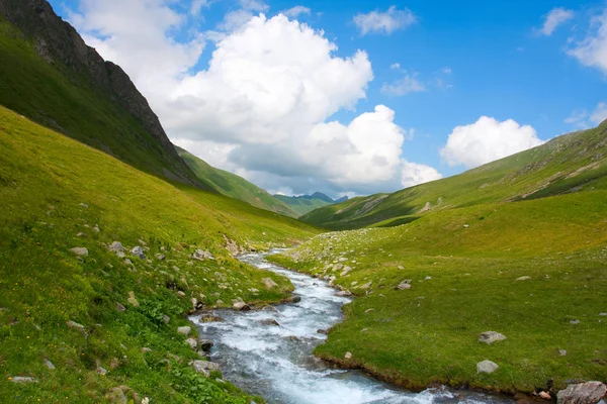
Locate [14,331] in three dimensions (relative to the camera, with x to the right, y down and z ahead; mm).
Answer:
(-10803, 4862, 12633)

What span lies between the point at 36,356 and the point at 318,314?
23036 millimetres

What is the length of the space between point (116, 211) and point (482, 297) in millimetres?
37715

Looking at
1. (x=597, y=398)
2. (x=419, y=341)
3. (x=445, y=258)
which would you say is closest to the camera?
(x=597, y=398)

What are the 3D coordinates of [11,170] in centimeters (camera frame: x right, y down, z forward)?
(-2579, -282, 2984)

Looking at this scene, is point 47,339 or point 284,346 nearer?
point 47,339

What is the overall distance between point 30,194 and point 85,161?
33.7 metres

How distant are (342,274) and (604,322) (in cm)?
2800

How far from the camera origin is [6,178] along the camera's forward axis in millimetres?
27766

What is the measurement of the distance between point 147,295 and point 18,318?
35.0ft

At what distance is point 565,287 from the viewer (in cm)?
2833

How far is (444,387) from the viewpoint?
1897 centimetres

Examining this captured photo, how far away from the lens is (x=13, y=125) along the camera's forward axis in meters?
53.7

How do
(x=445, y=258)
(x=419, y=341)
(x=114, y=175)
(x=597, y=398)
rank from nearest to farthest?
1. (x=597, y=398)
2. (x=419, y=341)
3. (x=445, y=258)
4. (x=114, y=175)

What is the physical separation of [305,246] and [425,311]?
1883 inches

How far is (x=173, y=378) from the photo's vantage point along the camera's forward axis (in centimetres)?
1511

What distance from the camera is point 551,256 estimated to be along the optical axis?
40594 millimetres

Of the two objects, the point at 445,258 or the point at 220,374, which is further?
the point at 445,258

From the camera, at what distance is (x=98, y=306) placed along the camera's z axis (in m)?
18.1

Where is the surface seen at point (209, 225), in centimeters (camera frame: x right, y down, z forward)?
(-1722, 438, 6216)

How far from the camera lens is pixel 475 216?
2357 inches

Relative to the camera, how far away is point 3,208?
22.3 m

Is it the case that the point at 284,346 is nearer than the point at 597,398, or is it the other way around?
the point at 597,398
